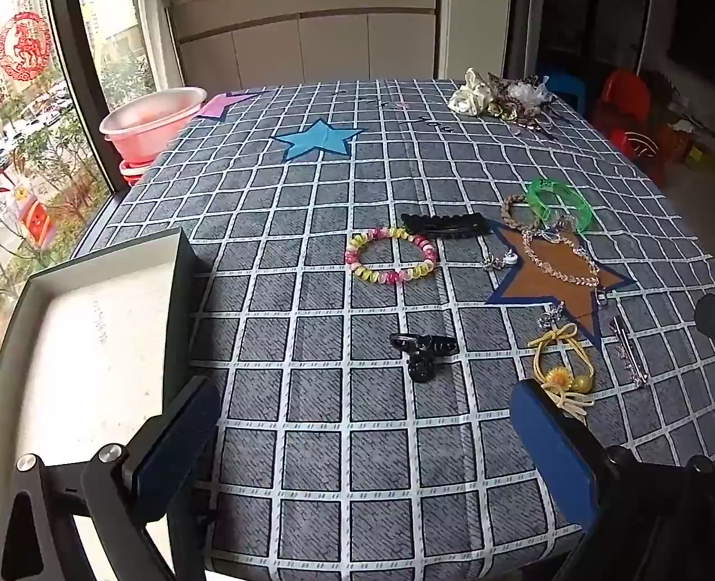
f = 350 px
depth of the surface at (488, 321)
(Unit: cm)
23.5 centimetres
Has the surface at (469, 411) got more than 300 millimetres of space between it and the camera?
No
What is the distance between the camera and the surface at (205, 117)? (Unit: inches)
20.7 inches
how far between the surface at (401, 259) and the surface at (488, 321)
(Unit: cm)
8.7 centimetres
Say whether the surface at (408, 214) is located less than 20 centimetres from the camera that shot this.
No
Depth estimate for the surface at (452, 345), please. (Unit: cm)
21.8 centimetres
